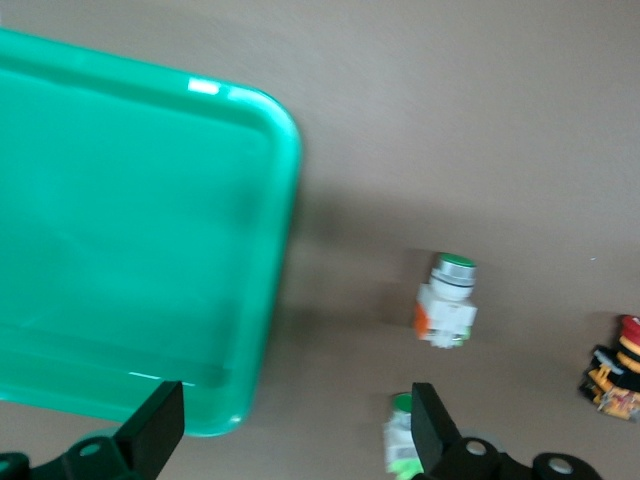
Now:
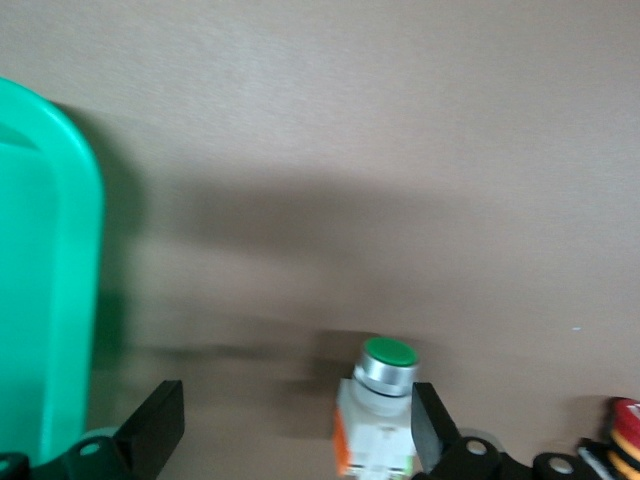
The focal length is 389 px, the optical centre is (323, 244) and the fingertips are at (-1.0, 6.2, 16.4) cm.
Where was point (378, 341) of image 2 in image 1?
[449, 255]
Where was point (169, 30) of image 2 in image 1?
[329, 57]
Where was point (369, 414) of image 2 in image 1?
[442, 296]
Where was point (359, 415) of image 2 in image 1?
[435, 297]
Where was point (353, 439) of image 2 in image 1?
[431, 310]
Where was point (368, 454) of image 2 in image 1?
[441, 321]
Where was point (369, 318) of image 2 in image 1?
[443, 243]
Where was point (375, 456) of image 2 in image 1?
[445, 322]
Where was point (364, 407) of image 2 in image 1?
[438, 295]
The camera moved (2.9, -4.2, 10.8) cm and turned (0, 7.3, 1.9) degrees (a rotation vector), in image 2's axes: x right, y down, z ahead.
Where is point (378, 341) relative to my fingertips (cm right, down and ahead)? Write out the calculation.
Same point in image 1: (449, 255)
Lens distortion: small
With the camera's turn undone = (449, 255) rotated by (0, -7.3, -1.9) degrees = (396, 251)
Disparity in y = 251 - 341 = -90 px
Pixels from centre = 251 - 244 = 7 px
Depth = (focal length * move down - pixels from centre * move ahead) / disparity = (389 * (-4.2) - 7 * 10.8) / (-90) = (-1633.8 - 75.6) / (-90) = -1709.4 / (-90) = 19.0 cm
Right of the camera = (x - centre x) * depth / focal length = (378 - 323) * 19.0 / 389 = 2.7 cm
Down from the camera = (y - centre y) * depth / focal length = (341 - 244) * 19.0 / 389 = 4.7 cm
Offset = (right, down, depth) - fingertips = (2.7, 4.7, 19.0) - (-1.0, 6.2, 16.4) = (3.7, -1.5, 2.6) cm
Between the fingers? no
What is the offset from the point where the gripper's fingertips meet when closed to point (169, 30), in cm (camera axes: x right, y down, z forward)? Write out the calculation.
Same point in image 1: (329, 57)
Lens distortion: small
With the camera's turn undone = (329, 57) rotated by (0, -7.3, -1.9) degrees = (273, 56)
Disparity in x = 273 - 169 = 104 px
Pixels from centre = 273 - 323 = -50 px
Depth = (focal length * move right - pixels from centre * move ahead) / disparity = (389 * 2.9 - (-50) * 10.8) / 104 = (1128.1 - (-540)) / 104 = 1668.1 / 104 = 16.0 cm
Right of the camera = (x - centre x) * depth / focal length = (169 - 323) * 16.0 / 389 = -6.3 cm
Down from the camera = (y - centre y) * depth / focal length = (30 - 244) * 16.0 / 389 = -8.8 cm
Offset = (right, down, depth) - fingertips = (-6.3, -8.8, 16.0) - (-1.0, 6.2, 16.4) = (-5.3, -15.0, -0.4) cm
Between the fingers? no
